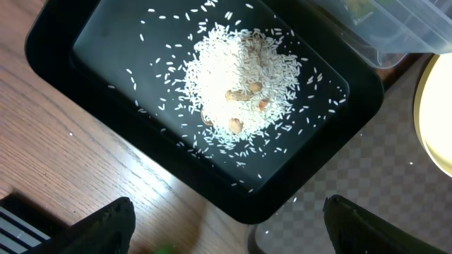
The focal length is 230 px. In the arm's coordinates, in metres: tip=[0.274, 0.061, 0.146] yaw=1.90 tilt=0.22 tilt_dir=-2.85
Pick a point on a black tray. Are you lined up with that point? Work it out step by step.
Black tray: at (82, 63)
Spot straight below the gripper: (225, 125)
Error right in the picture ≈ -0.147 m
Error up in the picture ≈ 0.063 m
Picture right, in the arm's axes = (cos(yaw), sin(yaw)) = (cos(1.90), sin(1.90)) = (-0.323, 0.946)
Picture up, in the arm's axes = (-sin(yaw), cos(yaw)) = (-0.946, -0.323)
Move = error right × picture right + error up × picture up = -0.147 × (-0.323, 0.946) + 0.063 × (-0.946, -0.323) = (-0.012, -0.159) m
Goal = tip + move = (0.274, 0.061) + (-0.012, -0.159) = (0.262, -0.098) m
Length of the move = √((-0.012)² + (-0.159)²) = 0.159 m
Lined up (within 0.02 m)? 0.159 ≥ 0.02, so no
